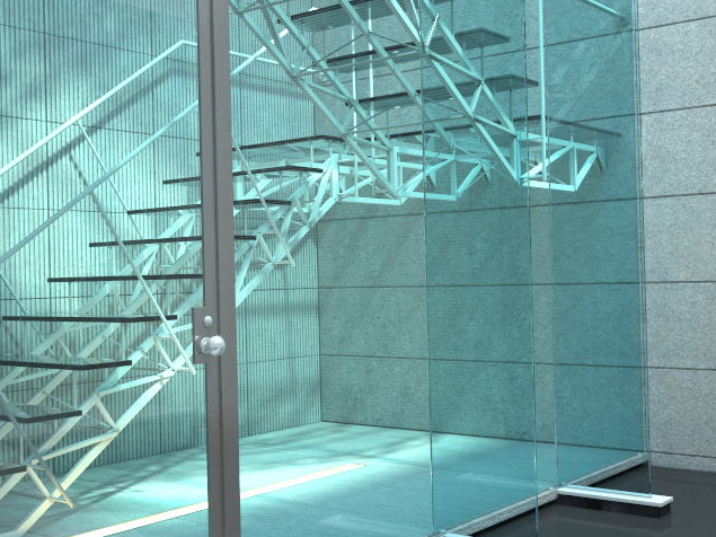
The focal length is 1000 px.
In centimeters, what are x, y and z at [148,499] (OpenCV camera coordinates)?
(-50, 55, 236)

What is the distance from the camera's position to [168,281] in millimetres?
2433

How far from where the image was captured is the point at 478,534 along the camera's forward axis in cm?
326

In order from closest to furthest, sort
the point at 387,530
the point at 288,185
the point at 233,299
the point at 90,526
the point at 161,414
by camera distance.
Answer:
the point at 90,526 < the point at 161,414 < the point at 233,299 < the point at 288,185 < the point at 387,530

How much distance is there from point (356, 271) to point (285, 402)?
1.64ft

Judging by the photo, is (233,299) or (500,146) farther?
(500,146)

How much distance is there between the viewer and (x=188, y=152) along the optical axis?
250 centimetres

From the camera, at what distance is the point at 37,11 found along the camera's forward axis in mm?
2140

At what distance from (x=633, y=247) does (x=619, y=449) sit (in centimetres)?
79

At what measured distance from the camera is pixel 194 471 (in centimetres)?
249

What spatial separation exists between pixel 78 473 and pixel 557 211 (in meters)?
2.49

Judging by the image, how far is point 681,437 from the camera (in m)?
4.79

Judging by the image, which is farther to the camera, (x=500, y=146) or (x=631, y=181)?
(x=631, y=181)

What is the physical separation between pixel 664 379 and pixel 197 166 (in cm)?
306

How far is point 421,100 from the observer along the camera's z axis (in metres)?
3.37

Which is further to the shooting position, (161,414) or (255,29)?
(255,29)

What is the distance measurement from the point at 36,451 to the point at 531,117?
101 inches

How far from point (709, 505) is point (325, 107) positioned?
90.6 inches

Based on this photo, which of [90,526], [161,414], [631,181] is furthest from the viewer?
[631,181]

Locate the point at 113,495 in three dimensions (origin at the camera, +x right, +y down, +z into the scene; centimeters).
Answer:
(-57, 53, 228)

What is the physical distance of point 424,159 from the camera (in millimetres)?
3373

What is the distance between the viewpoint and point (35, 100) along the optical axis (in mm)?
2129

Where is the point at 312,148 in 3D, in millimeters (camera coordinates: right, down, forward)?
(-132, -348, 2898)
